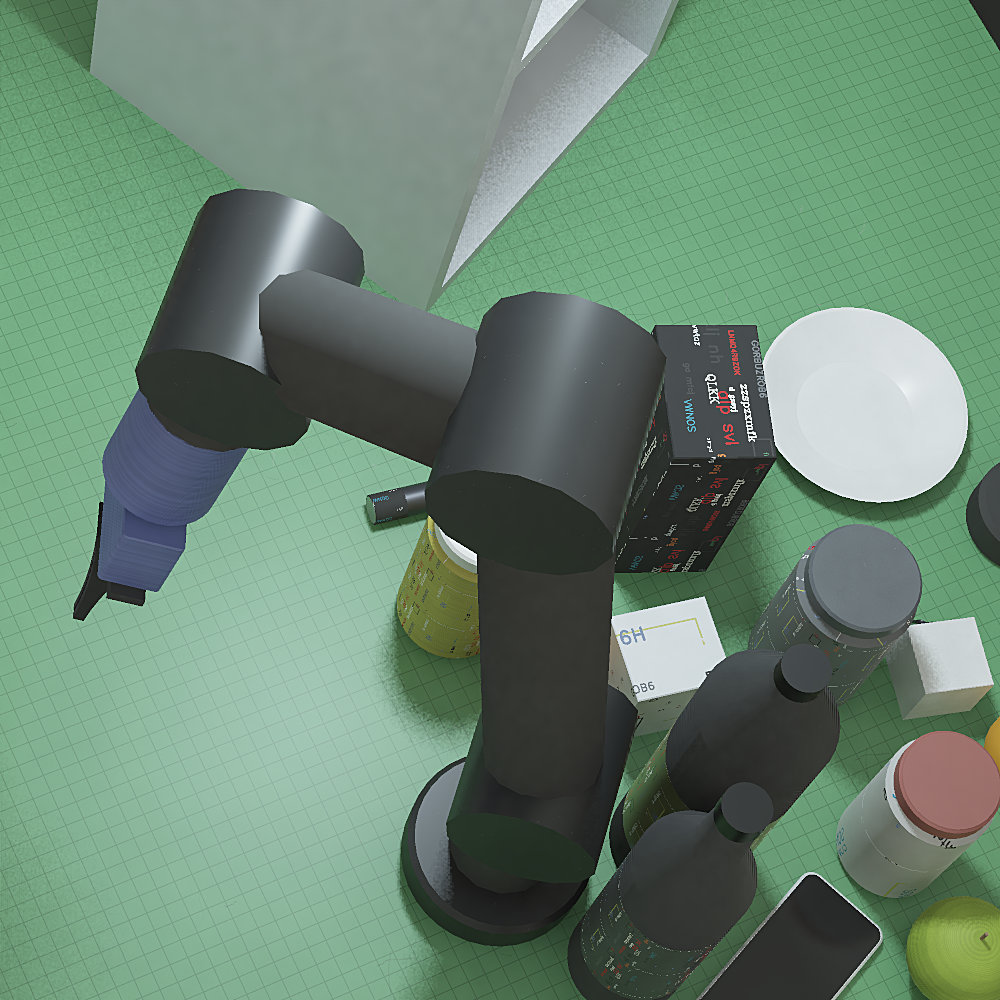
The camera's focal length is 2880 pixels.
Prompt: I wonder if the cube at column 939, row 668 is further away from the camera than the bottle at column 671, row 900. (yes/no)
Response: yes

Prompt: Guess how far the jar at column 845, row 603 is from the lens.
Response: 185 centimetres

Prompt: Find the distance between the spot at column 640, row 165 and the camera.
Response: 214 centimetres

